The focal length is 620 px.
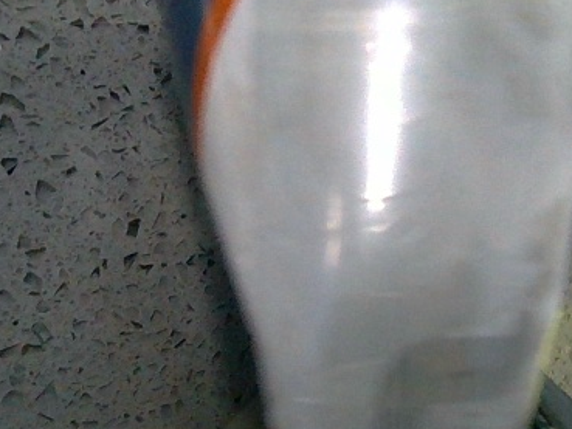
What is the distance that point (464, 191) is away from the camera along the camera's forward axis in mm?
75

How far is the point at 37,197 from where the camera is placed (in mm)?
100

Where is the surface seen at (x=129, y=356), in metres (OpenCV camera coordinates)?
(-0.026, 0.024, 0.107)

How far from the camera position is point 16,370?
9.6 cm

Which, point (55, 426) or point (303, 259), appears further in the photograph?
point (55, 426)

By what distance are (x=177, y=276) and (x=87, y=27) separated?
0.148ft

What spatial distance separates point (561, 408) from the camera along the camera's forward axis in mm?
77

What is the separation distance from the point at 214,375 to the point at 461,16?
0.077 metres

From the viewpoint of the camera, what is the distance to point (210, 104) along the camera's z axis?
84 millimetres

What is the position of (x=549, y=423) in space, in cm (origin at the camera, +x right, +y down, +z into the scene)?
(3.4, 2.7, 7.5)

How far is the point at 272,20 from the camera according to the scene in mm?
79

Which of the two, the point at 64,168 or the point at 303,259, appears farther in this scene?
the point at 64,168

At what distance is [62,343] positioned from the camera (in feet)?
0.330

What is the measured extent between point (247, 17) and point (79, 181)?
4.2cm

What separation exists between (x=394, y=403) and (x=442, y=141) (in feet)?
0.107

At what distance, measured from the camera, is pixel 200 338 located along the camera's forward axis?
11.6 cm

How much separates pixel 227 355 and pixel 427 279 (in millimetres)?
57

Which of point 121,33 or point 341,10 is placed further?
point 121,33

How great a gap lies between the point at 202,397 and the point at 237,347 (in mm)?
12

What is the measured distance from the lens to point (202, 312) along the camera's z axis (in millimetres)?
116

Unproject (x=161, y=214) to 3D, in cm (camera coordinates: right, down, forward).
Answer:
(-2.2, 0.0, 11.2)
